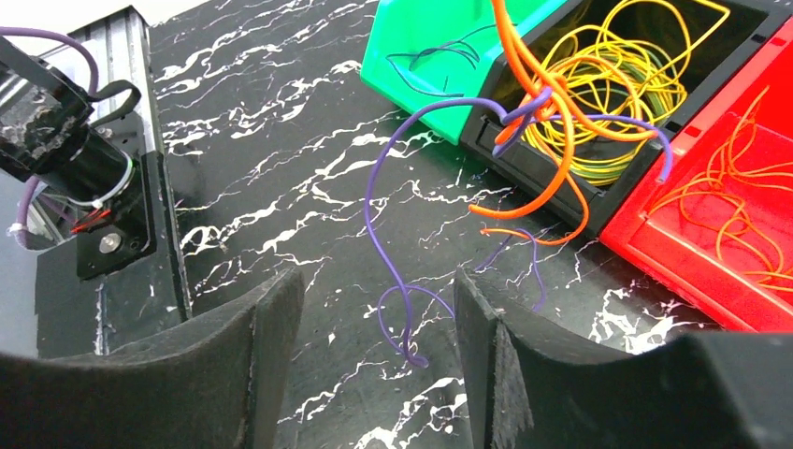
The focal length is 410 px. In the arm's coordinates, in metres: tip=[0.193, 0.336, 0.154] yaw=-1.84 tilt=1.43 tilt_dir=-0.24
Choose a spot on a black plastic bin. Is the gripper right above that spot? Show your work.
Black plastic bin: at (524, 166)
Spot straight below the gripper: (424, 365)
Offset right in the image ≈ 0.081 m
Offset up in the image ≈ 0.121 m
Image right, in the arm's axes = (cos(yaw), sin(yaw)) = (cos(-1.84), sin(-1.84)) = (-0.266, -0.964)
Image up, in the arm's axes = (-sin(yaw), cos(yaw)) = (0.964, -0.266)
Move = offset right · image right + offset up · image up = 0.081 · (-0.266, -0.964) + 0.121 · (0.964, -0.266) = (0.095, -0.110) m
New position = tip + move = (0.193, 0.336) + (0.095, -0.110) = (0.288, 0.226) m
Distance to move = √(0.095² + (-0.110)²) = 0.145 m
Lined up (within 0.02 m)? 0.145 ≥ 0.02, so no
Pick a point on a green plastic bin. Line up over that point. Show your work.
Green plastic bin: at (417, 23)
Spot straight below the gripper: (424, 365)
Offset right in the image ≈ 0.015 m
Offset up in the image ≈ 0.282 m
Image right, in the arm's axes = (cos(yaw), sin(yaw)) = (cos(-1.84), sin(-1.84)) = (-0.266, -0.964)
Image up, in the arm's axes = (-sin(yaw), cos(yaw)) = (0.964, -0.266)
Move = offset right · image right + offset up · image up = 0.015 · (-0.266, -0.964) + 0.282 · (0.964, -0.266) = (0.268, -0.089) m
New position = tip + move = (0.193, 0.336) + (0.268, -0.089) = (0.461, 0.247) m
Distance to move = √(0.268² + (-0.089)²) = 0.282 m
Lined up before moving (within 0.02 m)? 0.282 ≥ 0.02, so no
